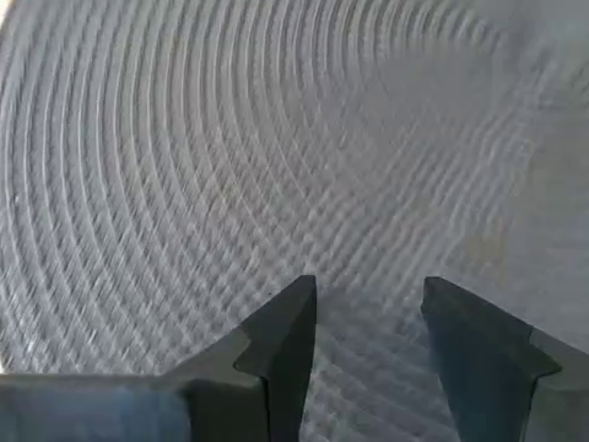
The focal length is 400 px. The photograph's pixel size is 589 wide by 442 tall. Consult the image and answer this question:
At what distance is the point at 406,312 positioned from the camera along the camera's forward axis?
0.109m

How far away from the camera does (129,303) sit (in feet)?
0.380

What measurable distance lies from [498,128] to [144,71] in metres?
0.118

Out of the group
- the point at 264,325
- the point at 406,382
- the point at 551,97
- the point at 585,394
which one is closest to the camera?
the point at 585,394

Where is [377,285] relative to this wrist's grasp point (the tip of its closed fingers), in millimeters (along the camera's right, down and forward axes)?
(3, -2, 4)

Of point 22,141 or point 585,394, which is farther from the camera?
point 22,141

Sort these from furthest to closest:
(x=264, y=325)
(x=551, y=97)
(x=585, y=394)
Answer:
(x=551, y=97) > (x=264, y=325) > (x=585, y=394)

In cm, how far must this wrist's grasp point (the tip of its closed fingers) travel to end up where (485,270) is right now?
3.6

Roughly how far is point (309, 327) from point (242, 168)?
0.056 metres

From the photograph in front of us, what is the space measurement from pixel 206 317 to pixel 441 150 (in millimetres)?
87

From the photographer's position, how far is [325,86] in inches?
5.17

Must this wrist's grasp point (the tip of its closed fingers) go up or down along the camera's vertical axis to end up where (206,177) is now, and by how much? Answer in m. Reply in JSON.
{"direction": "up", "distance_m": 0.033}

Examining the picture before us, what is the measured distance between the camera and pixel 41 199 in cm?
12.5

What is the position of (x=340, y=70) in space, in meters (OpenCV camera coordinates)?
(0.016, -0.050, 0.133)

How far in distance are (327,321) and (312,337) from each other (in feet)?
0.055

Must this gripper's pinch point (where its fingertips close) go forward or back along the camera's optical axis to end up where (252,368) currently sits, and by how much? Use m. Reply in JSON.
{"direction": "back", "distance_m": 0.048}

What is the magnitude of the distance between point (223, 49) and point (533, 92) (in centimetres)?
10.6

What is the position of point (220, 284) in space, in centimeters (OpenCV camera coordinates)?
(-2.1, 1.8, 11.5)

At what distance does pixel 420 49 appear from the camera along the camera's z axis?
0.134 metres

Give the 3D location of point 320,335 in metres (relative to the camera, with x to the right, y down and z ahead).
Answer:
(0.007, 0.032, 0.109)

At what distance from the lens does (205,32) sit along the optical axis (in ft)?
0.458

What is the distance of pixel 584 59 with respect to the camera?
0.426 ft

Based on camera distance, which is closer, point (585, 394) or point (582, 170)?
point (585, 394)

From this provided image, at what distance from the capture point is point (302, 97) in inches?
5.14

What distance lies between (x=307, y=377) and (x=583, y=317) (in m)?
0.083

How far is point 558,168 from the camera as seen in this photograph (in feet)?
0.390
